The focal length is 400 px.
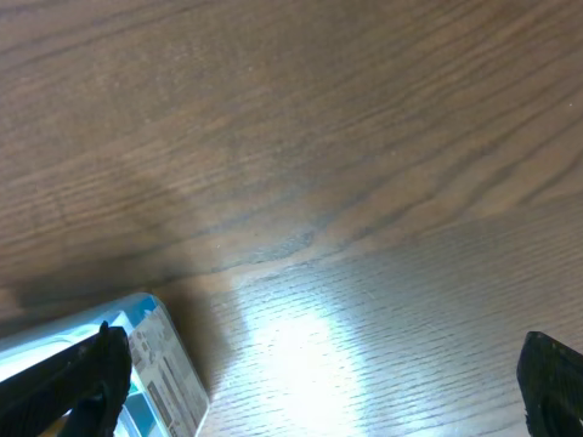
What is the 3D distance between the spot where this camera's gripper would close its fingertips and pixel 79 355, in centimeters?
5.2

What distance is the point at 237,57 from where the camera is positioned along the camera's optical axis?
0.854 feet

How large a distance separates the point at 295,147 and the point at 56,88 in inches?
6.68

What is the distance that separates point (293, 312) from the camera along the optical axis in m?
0.291

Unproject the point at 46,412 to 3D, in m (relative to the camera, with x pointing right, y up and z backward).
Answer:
(-0.042, -0.034, -0.072)

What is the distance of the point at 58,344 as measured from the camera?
0.248 m

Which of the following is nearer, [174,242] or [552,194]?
[552,194]

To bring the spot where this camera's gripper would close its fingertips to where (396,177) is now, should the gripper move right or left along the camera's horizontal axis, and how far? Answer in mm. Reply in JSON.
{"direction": "right", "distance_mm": 63}

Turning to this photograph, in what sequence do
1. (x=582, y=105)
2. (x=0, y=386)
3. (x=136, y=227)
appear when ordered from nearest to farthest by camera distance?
(x=0, y=386) → (x=582, y=105) → (x=136, y=227)

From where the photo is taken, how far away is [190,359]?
31.0 centimetres

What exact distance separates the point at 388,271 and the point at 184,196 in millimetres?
154

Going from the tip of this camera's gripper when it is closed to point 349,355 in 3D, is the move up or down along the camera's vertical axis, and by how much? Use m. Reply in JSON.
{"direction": "down", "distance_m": 0.068}

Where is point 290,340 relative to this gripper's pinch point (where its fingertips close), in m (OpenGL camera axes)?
(-0.007, -0.057, -0.201)

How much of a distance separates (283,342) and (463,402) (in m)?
0.143

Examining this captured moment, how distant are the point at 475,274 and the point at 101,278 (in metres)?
0.274

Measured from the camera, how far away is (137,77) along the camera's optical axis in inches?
10.72

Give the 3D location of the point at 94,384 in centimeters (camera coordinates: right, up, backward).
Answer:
(-4.1, -3.4, -8.5)

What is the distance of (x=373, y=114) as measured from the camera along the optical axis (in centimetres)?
25.5

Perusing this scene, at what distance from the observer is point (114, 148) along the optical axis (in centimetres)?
28.5

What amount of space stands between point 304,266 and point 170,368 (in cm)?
11.3

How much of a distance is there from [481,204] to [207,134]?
19.2cm

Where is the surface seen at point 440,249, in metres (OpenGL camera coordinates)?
(0.104, -0.022, -0.266)

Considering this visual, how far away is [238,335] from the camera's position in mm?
301

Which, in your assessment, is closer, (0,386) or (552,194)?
(0,386)

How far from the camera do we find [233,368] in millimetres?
307

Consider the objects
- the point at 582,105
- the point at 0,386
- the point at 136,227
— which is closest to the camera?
the point at 0,386

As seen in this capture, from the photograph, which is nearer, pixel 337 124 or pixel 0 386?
pixel 0 386
